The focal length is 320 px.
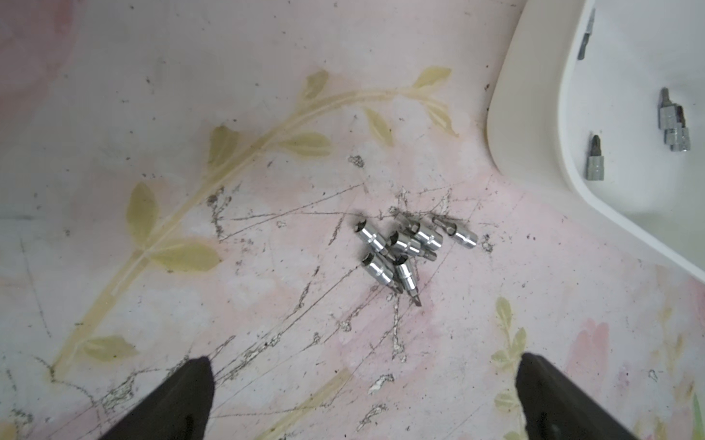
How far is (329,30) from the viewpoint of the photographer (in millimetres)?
170

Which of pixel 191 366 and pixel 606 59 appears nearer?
pixel 191 366

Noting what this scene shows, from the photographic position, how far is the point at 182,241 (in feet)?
0.527

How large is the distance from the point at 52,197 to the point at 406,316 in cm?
18.7

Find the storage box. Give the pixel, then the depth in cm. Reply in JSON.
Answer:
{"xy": [524, 120], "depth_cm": 17.2}

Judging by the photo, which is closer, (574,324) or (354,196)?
(354,196)

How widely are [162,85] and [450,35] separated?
0.536ft

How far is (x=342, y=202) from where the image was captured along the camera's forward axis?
186 mm

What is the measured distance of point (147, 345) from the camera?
0.162 metres

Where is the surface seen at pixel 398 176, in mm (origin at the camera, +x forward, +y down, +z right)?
(195, -25, 28)

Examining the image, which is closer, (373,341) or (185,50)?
(185,50)

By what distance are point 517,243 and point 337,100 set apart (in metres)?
0.162

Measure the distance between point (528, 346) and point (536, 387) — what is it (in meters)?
0.190

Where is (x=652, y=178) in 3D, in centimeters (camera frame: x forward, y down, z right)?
(27.7, -3.5, 26.8)

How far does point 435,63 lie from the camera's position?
0.194 meters

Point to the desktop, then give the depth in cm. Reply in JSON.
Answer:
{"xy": [158, 61], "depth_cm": 14.7}

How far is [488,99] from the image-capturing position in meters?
0.210

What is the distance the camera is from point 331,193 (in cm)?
18.3

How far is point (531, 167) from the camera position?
180 mm
